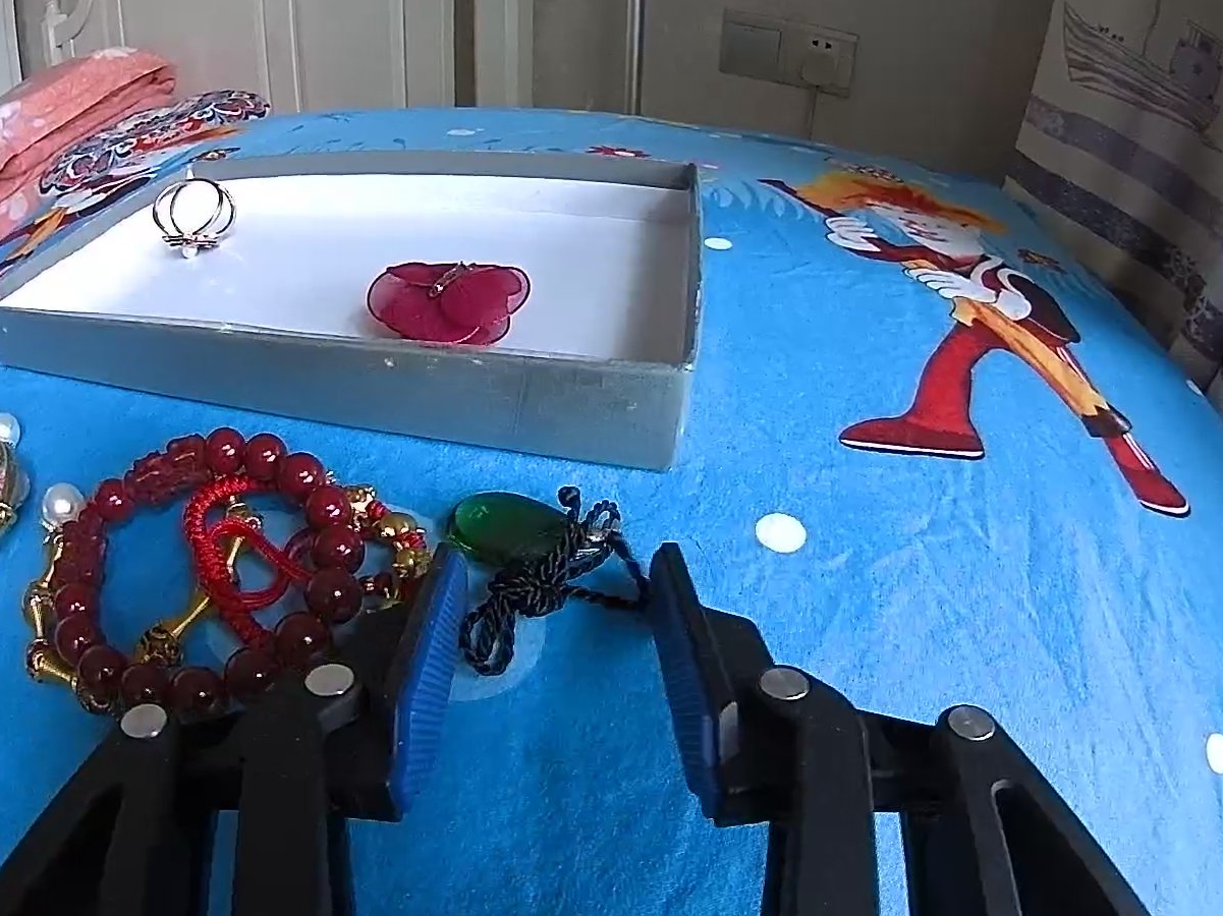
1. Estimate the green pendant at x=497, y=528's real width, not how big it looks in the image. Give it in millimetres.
24 mm.
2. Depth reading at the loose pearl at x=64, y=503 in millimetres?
130 mm.
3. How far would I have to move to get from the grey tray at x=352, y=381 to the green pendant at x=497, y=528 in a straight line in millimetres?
57 mm.
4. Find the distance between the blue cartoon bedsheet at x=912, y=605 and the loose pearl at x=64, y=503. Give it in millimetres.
216 mm.
